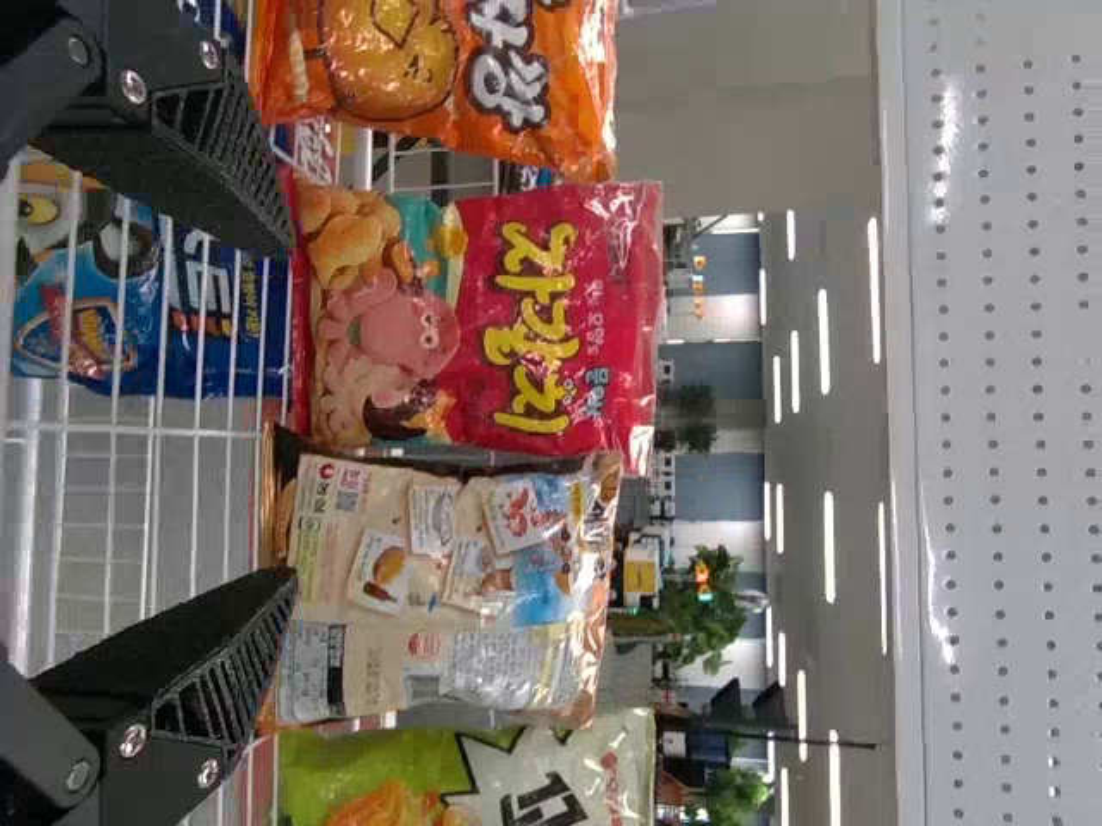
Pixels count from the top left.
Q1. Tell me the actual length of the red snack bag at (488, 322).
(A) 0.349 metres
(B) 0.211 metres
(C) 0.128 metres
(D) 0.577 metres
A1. B

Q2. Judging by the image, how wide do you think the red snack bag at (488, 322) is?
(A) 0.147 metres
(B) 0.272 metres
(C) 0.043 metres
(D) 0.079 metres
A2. A

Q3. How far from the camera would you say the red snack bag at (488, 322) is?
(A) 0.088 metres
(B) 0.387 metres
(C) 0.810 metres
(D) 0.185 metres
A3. B

